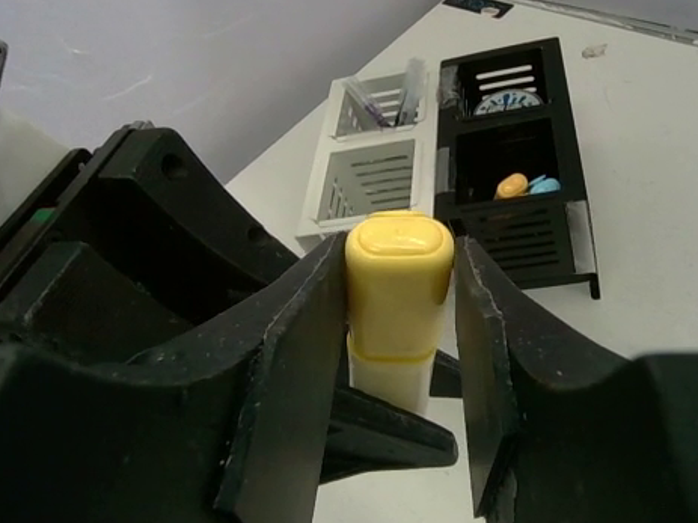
Operator: What does the yellow highlighter at pixel (x=400, y=253) measure across? A rough figure will do. Tell me briefly.
Robot: I'd say 0.02 meters.
Operator: Give me the range from the camera to the yellow highlighter at pixel (x=400, y=253). A rough figure will do. Tell me briefly.
Robot: It's about 0.13 meters away.
